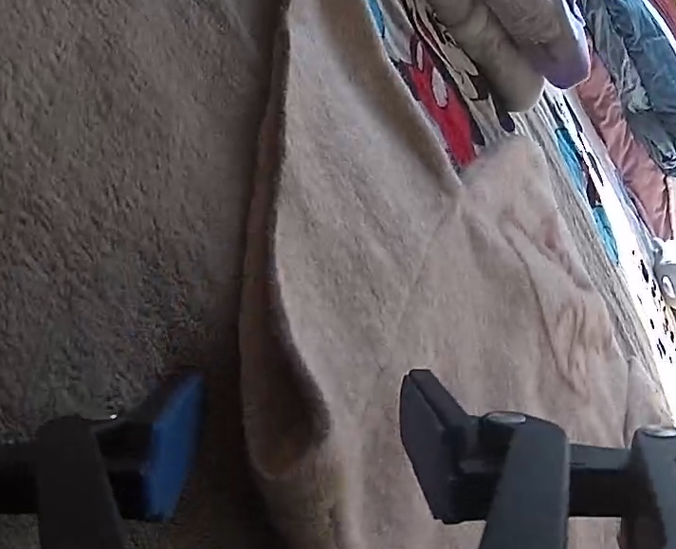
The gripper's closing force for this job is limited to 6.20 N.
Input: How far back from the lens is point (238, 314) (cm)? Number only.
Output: 17.1
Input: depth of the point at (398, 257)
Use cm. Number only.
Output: 23.2
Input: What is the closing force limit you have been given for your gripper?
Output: The closing force limit is 6.20 N.
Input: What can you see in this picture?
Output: A beige, fuzzy piece of fabric lies on a brownish, soft-textured surface below the open gripper jaws, with colorful patterned fabric and other cloth items in the background.
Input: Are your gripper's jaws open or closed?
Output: Open
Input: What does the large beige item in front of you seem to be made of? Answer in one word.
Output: Fleece
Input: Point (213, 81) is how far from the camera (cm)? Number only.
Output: 19.7
